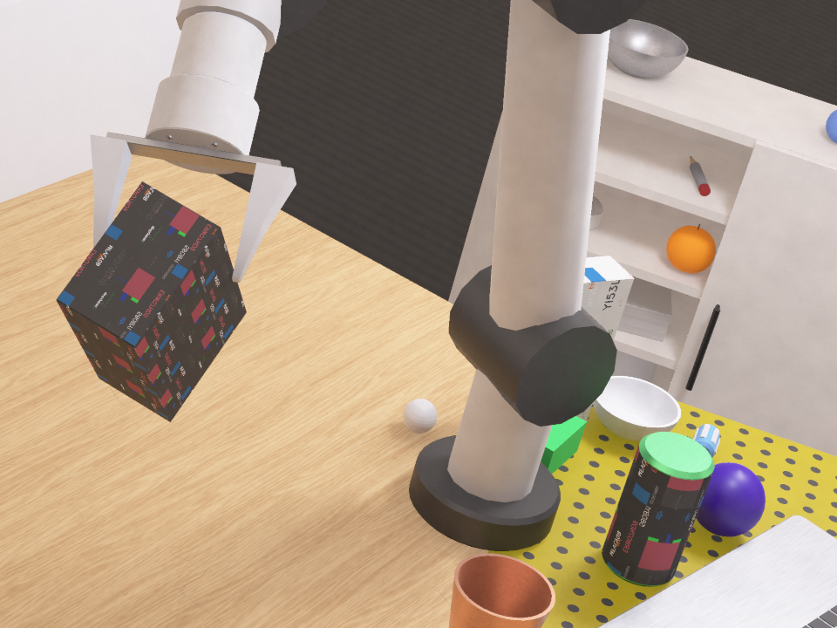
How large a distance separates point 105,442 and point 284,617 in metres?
0.253

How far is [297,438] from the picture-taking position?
73.39 inches

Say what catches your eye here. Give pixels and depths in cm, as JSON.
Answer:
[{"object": "box", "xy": [154, 301], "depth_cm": 140.6}]

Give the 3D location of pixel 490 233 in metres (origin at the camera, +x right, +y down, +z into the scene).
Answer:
(0.110, -0.123, 3.200)

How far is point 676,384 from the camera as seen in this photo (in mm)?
3337

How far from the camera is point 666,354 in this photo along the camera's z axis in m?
3.348

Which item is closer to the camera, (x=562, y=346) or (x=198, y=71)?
(x=198, y=71)

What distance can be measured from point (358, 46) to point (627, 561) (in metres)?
3.211

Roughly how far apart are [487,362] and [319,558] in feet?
0.698

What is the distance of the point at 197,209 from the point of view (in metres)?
2.186

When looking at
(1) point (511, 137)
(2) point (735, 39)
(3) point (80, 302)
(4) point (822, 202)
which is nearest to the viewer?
(3) point (80, 302)

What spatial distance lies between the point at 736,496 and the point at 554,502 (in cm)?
16.9

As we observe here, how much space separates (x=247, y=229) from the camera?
1.505 metres

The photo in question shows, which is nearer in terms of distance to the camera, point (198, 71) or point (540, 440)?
point (198, 71)

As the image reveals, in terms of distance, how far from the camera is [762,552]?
73.28 inches

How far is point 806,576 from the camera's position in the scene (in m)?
1.844

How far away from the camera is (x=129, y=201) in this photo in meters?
1.431

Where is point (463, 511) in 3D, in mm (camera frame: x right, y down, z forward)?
(38, 167, 1768)
